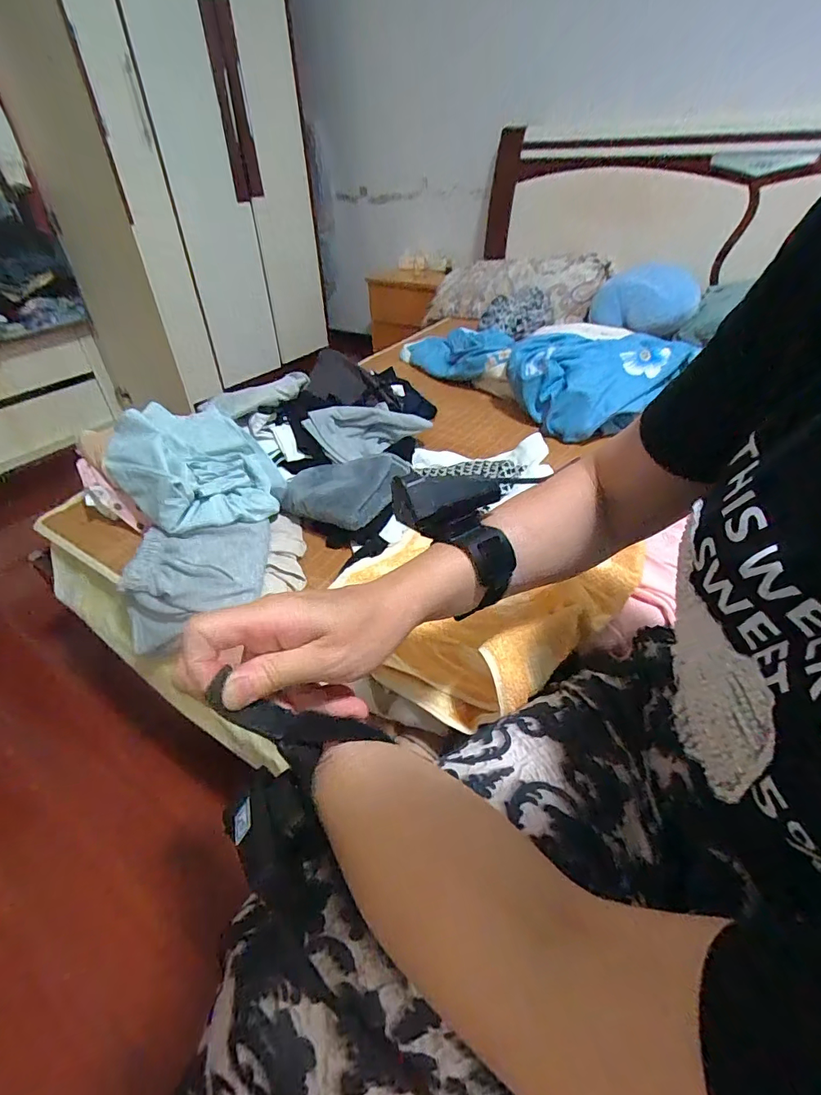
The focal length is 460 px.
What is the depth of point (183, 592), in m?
0.67
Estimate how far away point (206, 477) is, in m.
0.73
